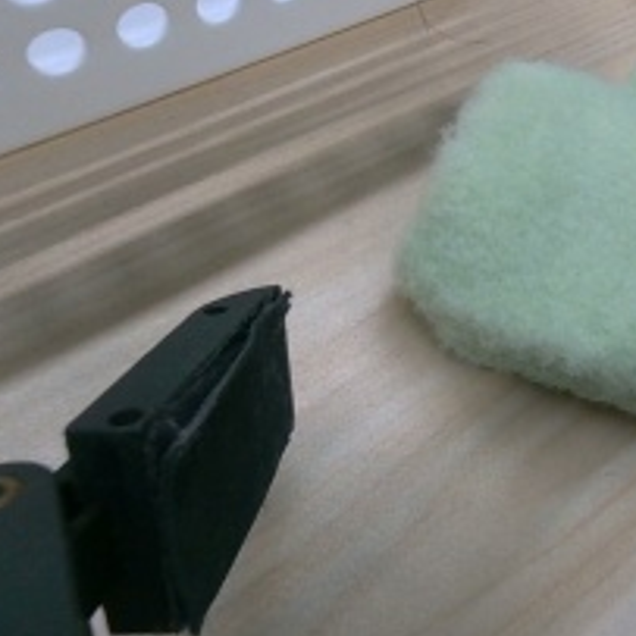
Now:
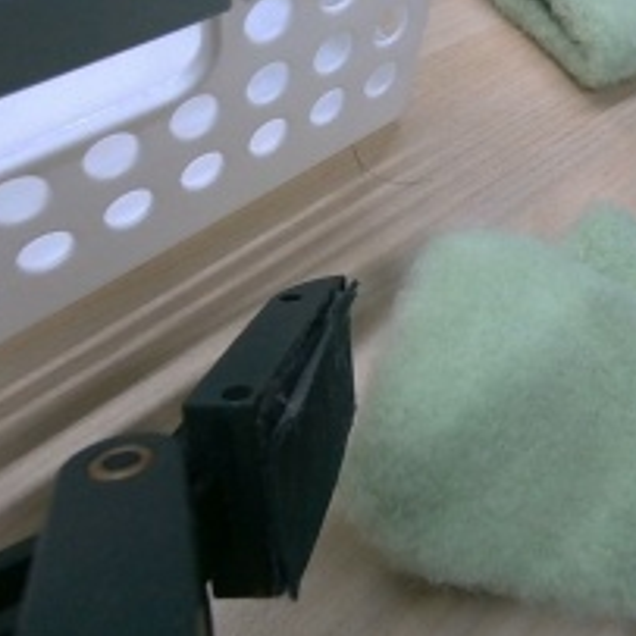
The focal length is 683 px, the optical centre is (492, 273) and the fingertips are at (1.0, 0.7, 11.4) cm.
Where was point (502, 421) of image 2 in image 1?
[558, 213]
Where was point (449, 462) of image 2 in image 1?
[507, 238]
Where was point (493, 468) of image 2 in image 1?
[548, 250]
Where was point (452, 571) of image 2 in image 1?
[505, 334]
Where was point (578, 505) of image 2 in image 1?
[626, 293]
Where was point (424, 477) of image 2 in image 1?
[484, 249]
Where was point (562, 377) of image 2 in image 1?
[615, 186]
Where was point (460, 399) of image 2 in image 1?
[520, 187]
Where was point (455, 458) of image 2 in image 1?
[513, 236]
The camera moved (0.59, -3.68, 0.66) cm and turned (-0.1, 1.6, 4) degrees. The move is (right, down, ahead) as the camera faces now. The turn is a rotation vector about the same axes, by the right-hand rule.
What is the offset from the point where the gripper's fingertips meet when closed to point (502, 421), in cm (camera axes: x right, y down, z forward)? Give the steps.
Same point in image 1: (558, 213)
Lens distortion: small
Corrected for the turn = (558, 213) rotated by (0.1, -1.6, -4) degrees = (534, 208)
Disparity in y = 208 − 421 = -213 px
Pixels from centre = 208 − 273 = -65 px
Depth = (focal length × move down − pixels from centre × move ahead) / disparity = (683 × (-3.68) − (-65) × 0.66) / (-213) = (-2513.44 − (-42.9)) / (-213) = -2470.54 / (-213) = 11.6 cm
Right of the camera = (x − centre x) × depth / focal length = (502 − 492) × 11.6 / 683 = 0.2 cm
Down from the camera = (y − centre y) × depth / focal length = (421 − 273) × 11.6 / 683 = 2.5 cm
Offset = (right, down, depth) − fingertips = (0.2, 2.5, 11.6) − (1.0, 0.7, 11.4) = (-0.8, 1.8, 0.2) cm
Between the fingers? maybe
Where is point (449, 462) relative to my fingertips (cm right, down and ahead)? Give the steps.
Same point in image 1: (507, 238)
Lens distortion: small
Corrected for the turn = (507, 238) rotated by (0.1, -1.6, -4) degrees = (485, 237)
Disparity in y = 237 − 462 = -225 px
Pixels from centre = 237 − 273 = -36 px
Depth = (focal length × move down − pixels from centre × move ahead) / disparity = (683 × (-3.68) − (-36) × 0.66) / (-225) = (-2513.44 − (-23.76)) / (-225) = -2489.68 / (-225) = 11.1 cm
Right of the camera = (x − centre x) × depth / focal length = (449 − 492) × 11.1 / 683 = -0.7 cm
Down from the camera = (y − centre y) × depth / focal length = (462 − 273) × 11.1 / 683 = 3.1 cm
Offset = (right, down, depth) − fingertips = (-0.7, 3.1, 11.1) − (1.0, 0.7, 11.4) = (-1.7, 2.4, -0.3) cm
Between the fingers? no
